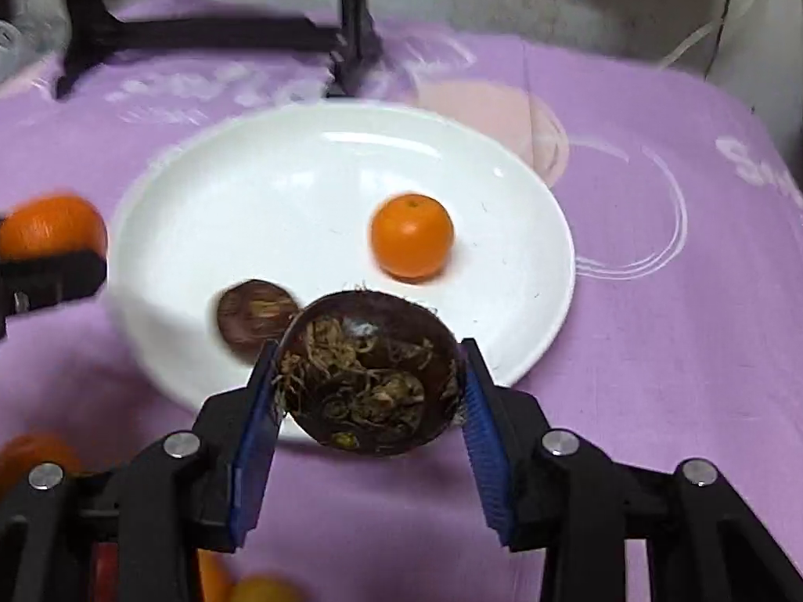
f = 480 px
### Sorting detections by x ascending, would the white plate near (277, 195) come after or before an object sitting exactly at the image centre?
before

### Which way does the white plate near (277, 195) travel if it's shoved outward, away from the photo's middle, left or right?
left

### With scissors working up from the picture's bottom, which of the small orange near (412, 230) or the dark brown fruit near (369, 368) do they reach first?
the dark brown fruit

